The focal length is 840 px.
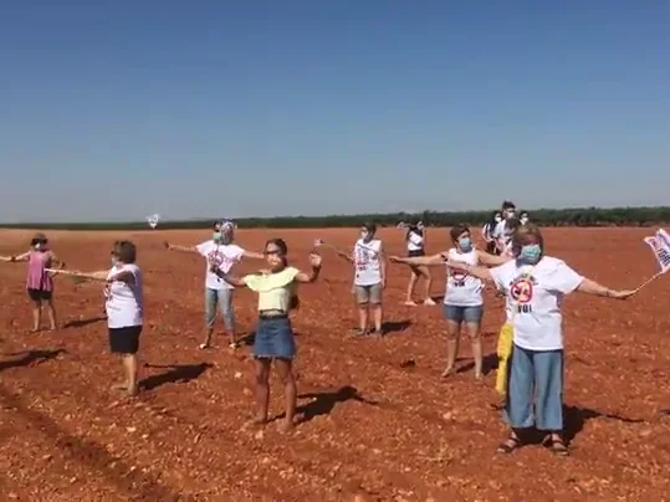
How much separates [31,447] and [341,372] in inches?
166

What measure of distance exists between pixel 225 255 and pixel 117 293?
7.67 ft

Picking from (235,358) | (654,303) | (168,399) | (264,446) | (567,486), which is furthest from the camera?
(654,303)

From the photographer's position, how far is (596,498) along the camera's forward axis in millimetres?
6295

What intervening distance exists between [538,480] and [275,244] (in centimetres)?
333

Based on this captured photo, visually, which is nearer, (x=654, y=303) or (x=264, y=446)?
(x=264, y=446)

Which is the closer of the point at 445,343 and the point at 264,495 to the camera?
the point at 264,495

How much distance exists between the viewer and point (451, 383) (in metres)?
10.1

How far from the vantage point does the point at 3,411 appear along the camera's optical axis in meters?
9.58

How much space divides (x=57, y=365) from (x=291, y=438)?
528 cm

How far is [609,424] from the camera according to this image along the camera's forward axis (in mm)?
8225

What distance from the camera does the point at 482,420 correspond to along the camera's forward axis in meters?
8.53

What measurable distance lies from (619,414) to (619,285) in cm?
1472

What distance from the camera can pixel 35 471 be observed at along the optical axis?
7.51m

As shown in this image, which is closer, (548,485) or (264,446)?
(548,485)

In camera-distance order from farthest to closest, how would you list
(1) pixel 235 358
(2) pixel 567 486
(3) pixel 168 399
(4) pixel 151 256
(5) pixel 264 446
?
1. (4) pixel 151 256
2. (1) pixel 235 358
3. (3) pixel 168 399
4. (5) pixel 264 446
5. (2) pixel 567 486

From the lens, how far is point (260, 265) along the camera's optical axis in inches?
1195

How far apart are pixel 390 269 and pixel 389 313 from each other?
10.9 meters

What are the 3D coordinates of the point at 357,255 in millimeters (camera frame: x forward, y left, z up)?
(13139, -353, -69)

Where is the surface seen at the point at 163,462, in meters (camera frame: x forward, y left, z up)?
(7.61, 1.54, -1.91)

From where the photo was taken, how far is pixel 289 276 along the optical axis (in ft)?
26.6

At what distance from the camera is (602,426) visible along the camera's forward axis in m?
8.14

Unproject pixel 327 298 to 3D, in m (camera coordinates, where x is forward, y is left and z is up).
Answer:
(20.02, 0.18, -1.15)
